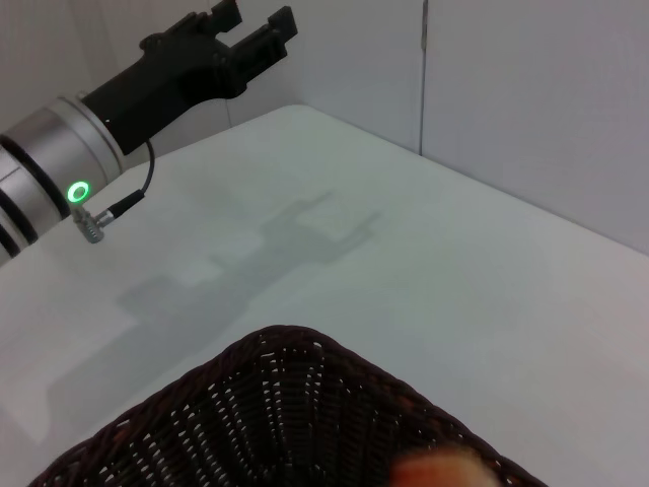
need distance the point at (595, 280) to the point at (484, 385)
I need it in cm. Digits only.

15.2

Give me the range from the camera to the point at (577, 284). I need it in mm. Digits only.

503

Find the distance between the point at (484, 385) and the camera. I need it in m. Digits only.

0.425

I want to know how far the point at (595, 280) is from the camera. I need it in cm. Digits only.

50.5

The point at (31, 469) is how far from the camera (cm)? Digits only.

39.0

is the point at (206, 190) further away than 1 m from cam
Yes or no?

no

